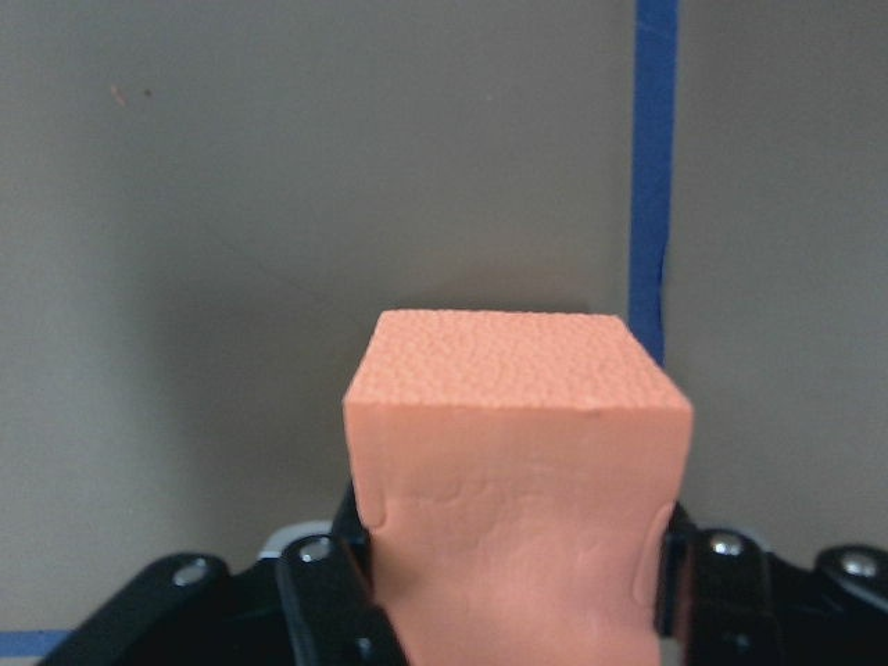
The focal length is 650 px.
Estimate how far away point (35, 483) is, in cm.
18.5
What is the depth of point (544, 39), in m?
0.15
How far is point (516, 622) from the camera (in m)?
0.12
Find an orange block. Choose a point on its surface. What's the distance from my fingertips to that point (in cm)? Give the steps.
Where the fingertips would meet: pixel (502, 488), depth ≈ 15.9 cm
Orange block: pixel (519, 440), depth ≈ 10.7 cm
Forward = object depth - fingertip depth = 10.7 - 15.9 = -5.2 cm
Right of the fingertips ≈ -0.1 cm
Down from the fingertips ≈ -2.1 cm
Straight-line distance = √(forward² + right² + down²) = √((-5.2)² + (-0.1)² + (-2.1)²) = 5.6 cm
